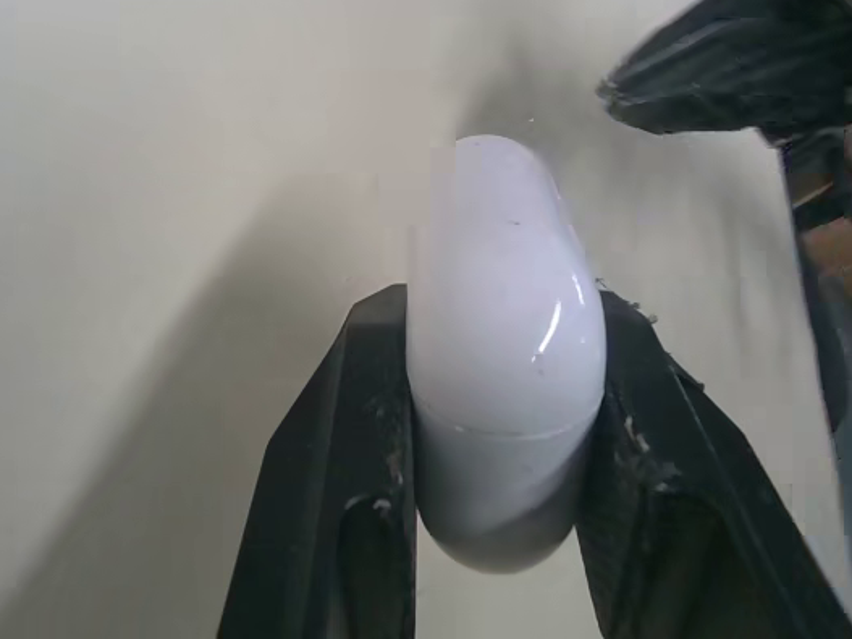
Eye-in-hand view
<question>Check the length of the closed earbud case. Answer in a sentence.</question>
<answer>Judging from the image, the closed earbud case is about 51mm long.</answer>
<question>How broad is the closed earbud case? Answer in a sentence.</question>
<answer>The estimated width of the closed earbud case is 20mm.</answer>
